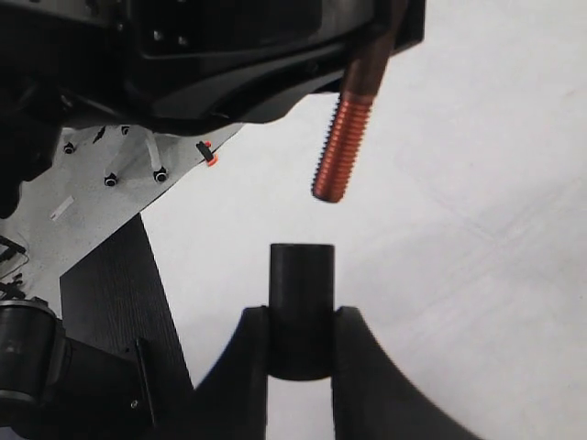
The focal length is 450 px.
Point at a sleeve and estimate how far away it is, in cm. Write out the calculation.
Position in the image: (301, 269)
Edge pixels: (301, 244), (301, 380)
Size in pixels = 380 - 244 = 136 px
True size ~ 3.2 cm
Depth = focal length * true size / size in pixels = 450 * 3.2 / 136 = 10.6 cm
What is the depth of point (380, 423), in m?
0.067
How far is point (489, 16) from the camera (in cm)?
54.9
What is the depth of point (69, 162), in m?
2.825
